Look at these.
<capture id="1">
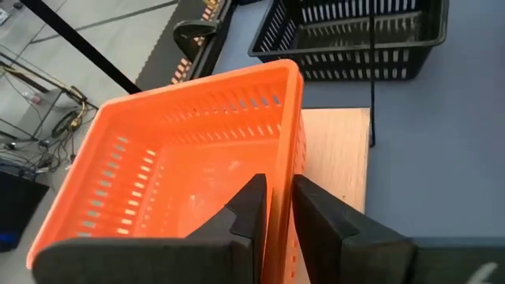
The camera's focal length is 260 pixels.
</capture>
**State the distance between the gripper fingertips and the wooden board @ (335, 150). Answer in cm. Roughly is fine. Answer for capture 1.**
About 8 centimetres.

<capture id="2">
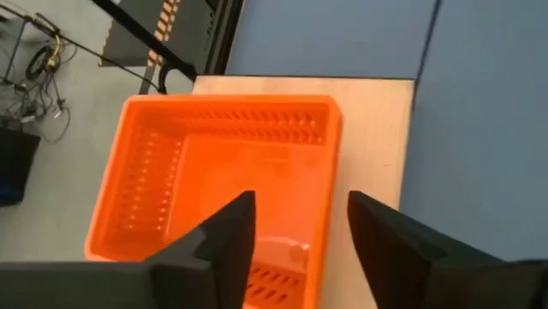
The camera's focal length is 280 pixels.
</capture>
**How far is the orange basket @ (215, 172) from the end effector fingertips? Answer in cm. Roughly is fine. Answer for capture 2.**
About 14 centimetres.

